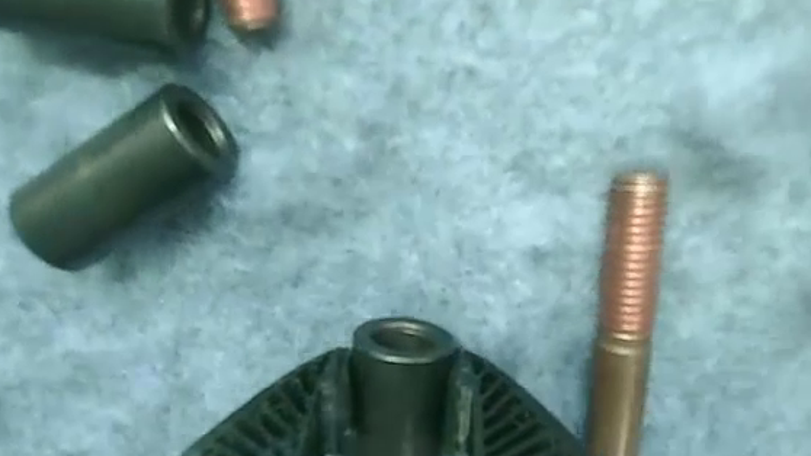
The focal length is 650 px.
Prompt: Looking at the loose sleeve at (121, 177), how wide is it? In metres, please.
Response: 0.014 m

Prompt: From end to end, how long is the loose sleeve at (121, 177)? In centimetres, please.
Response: 3.7 cm

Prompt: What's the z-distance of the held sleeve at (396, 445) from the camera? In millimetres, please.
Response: 112 mm

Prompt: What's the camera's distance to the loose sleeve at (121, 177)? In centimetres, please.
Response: 10.2 cm

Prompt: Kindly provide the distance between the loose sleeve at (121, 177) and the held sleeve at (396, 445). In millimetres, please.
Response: 62 mm

